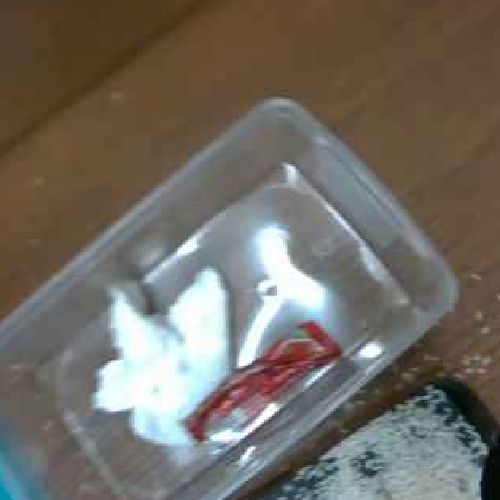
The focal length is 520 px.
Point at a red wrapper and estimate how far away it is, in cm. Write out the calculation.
Position in the image: (300, 352)
Opposite edges: (193, 434), (325, 334)
Apparent size = √((325 − 193)² + (434 − 334)²) = 166 px
Actual size ≈ 12.9 cm
Distance = focal length × actual size ÷ apparent size = 520 × 12.9 ÷ 166 = 40.4 cm
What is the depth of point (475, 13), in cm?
45.1
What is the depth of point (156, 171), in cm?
47.2
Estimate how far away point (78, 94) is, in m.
0.49
